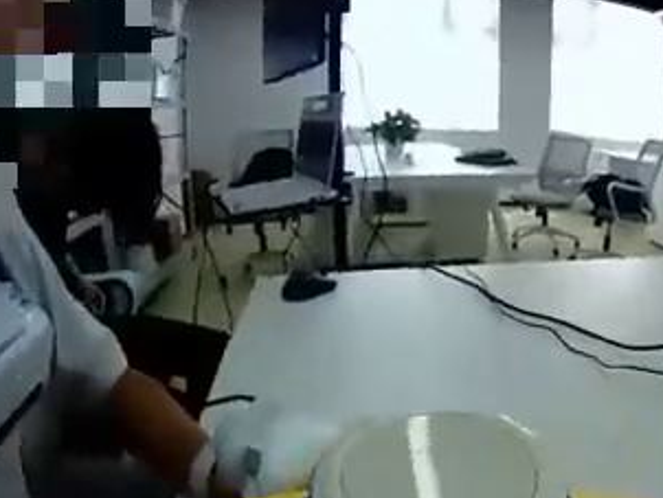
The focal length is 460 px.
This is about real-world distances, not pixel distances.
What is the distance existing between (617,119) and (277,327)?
552.1cm

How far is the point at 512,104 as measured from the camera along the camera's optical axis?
15.517 feet

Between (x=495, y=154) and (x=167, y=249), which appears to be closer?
(x=495, y=154)

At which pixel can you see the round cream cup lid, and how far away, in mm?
[437, 492], 88 mm

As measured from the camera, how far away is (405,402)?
0.48 metres

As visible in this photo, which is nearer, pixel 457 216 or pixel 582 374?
pixel 582 374

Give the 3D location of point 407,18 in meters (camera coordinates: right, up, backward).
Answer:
(0.704, 2.521, -4.555)

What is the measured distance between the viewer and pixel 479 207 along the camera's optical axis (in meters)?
2.90

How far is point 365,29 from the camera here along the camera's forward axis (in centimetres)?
458.0

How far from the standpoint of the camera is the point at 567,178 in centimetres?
329.3

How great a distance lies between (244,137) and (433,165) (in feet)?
4.82

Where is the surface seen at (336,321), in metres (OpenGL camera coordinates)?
(0.007, -0.108, -0.694)

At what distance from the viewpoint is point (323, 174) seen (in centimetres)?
117.8

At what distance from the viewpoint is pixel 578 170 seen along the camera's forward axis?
3.27 meters

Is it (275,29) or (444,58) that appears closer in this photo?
(275,29)

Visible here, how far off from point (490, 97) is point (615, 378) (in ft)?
15.92

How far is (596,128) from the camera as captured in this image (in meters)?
4.70

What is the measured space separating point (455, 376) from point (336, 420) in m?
0.16
